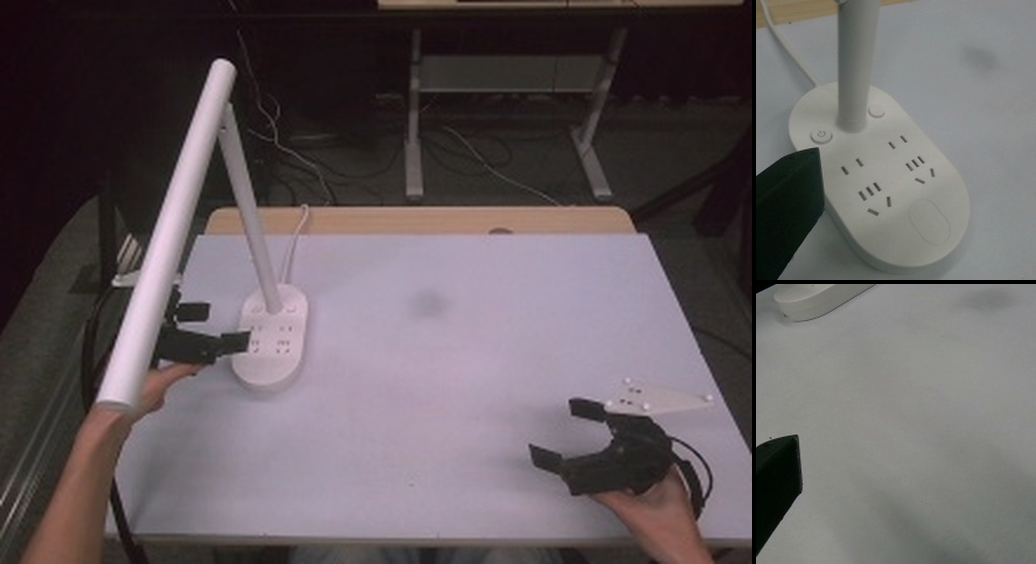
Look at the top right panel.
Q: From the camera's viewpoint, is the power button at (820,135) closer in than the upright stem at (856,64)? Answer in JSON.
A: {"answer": false}
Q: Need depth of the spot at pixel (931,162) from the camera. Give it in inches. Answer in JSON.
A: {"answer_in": 8.3}
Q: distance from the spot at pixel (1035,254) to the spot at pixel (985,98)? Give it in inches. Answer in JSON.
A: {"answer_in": 7.4}
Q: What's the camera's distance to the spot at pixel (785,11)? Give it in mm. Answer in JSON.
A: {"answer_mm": 359}
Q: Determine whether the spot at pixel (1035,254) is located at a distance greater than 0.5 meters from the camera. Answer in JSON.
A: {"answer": false}
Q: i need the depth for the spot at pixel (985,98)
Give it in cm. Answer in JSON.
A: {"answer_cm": 31.6}
